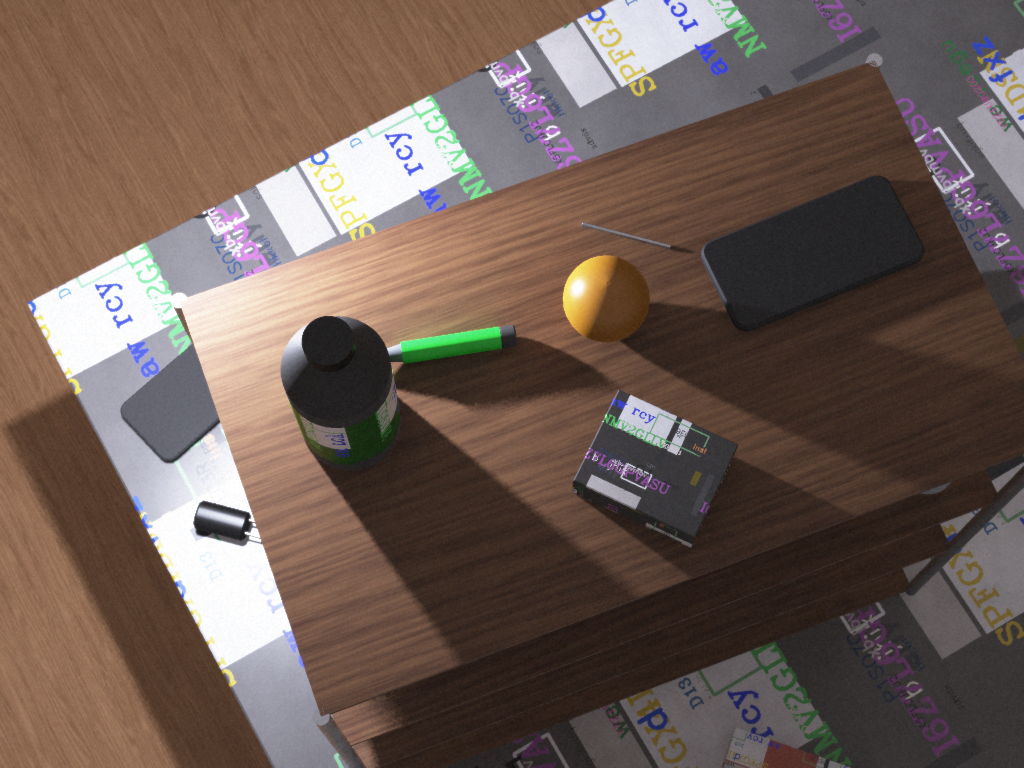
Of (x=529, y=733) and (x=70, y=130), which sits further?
(x=70, y=130)

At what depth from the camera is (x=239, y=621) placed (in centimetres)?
162.2

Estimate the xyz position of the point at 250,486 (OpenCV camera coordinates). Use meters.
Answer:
(-0.170, 0.066, 1.170)

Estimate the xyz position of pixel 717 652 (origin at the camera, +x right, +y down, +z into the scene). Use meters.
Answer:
(0.183, 0.239, 1.607)

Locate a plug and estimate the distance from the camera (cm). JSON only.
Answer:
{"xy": [223, 520], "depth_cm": 162.9}

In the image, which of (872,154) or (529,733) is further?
(529,733)

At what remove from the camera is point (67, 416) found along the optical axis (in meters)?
2.385

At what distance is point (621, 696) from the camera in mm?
1595

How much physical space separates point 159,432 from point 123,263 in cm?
17.8

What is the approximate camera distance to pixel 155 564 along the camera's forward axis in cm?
232.2

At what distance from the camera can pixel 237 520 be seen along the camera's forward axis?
1.629m

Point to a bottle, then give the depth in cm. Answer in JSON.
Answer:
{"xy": [342, 392], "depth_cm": 105.6}

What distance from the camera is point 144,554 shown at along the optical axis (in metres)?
2.326

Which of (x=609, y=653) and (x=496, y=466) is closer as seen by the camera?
(x=496, y=466)

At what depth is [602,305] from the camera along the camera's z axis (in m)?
1.152

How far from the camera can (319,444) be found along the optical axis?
3.704 feet

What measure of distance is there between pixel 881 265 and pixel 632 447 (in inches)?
8.55

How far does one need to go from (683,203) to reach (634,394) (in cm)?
14.2

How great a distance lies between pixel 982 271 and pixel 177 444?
78.0cm
